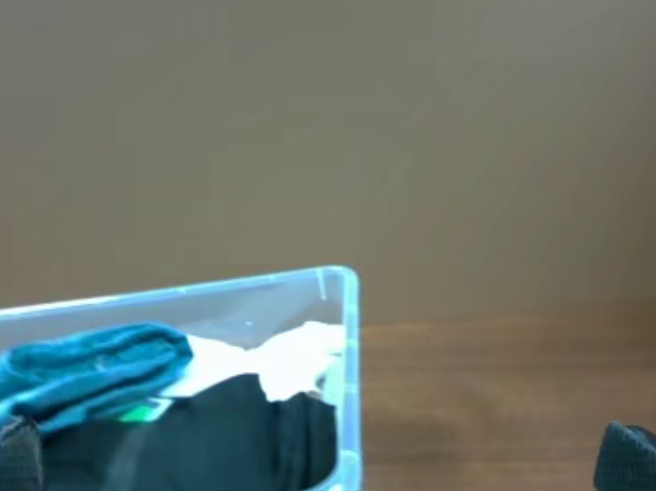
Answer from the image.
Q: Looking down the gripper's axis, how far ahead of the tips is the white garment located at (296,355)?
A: 28.0 centimetres
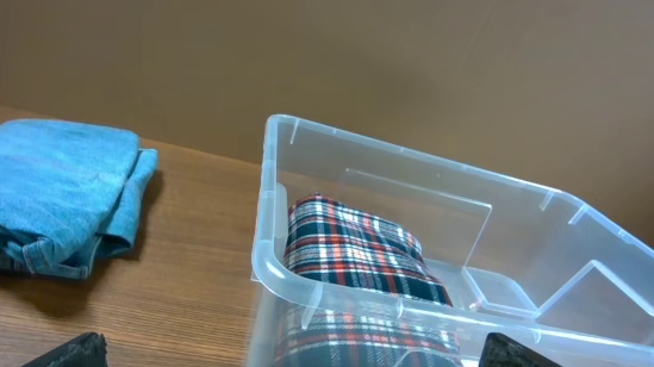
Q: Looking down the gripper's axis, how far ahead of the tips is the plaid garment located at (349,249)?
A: 22.3 centimetres
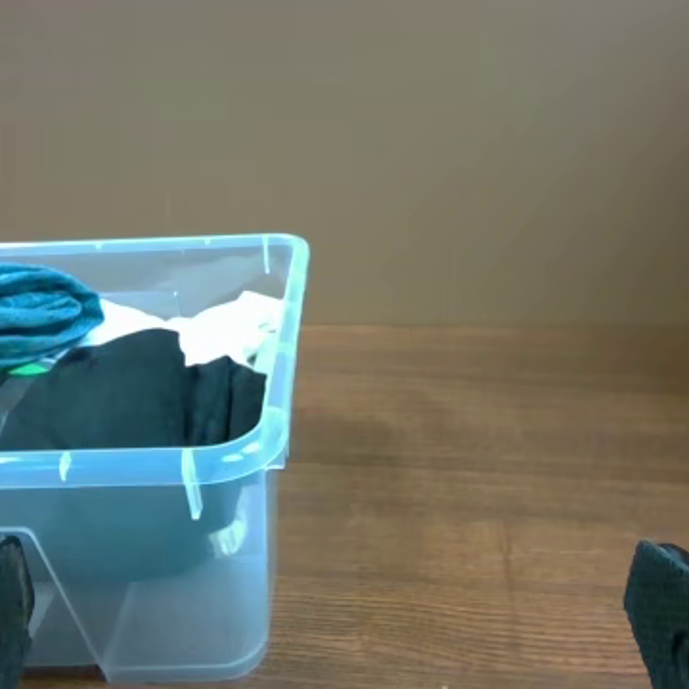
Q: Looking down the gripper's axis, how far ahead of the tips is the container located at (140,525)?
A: 10.7 centimetres
